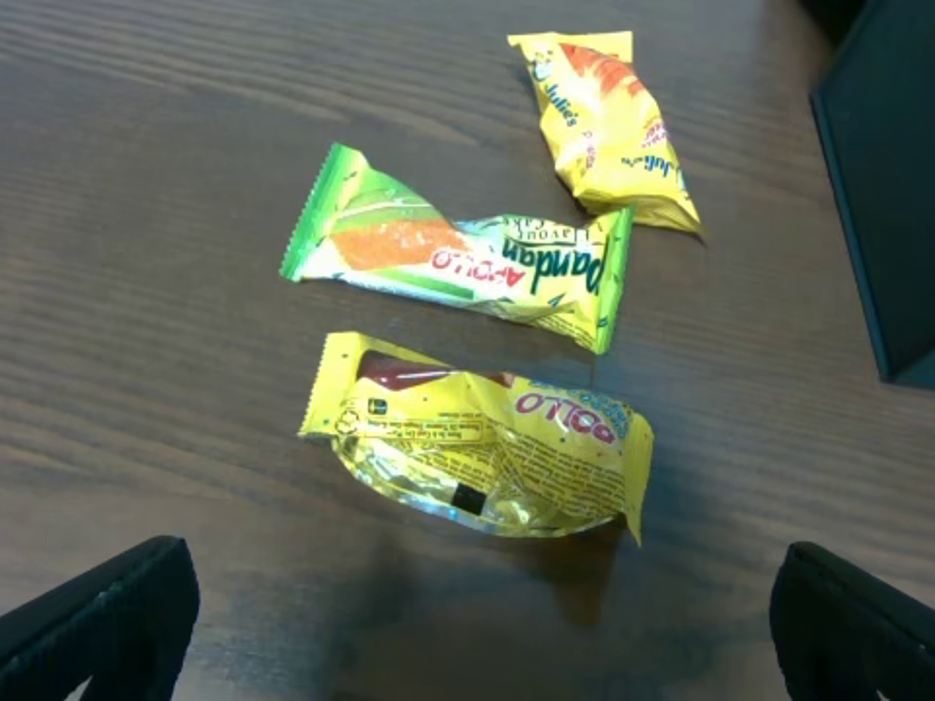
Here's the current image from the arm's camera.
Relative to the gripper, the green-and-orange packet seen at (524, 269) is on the right.
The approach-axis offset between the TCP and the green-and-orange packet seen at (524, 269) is 14.3 cm.
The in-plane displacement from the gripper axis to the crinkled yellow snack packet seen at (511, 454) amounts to 1.0 cm to the right and 3.6 cm down.
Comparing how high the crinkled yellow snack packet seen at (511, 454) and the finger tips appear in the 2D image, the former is higher.
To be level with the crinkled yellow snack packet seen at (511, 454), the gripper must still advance 8.2 cm.
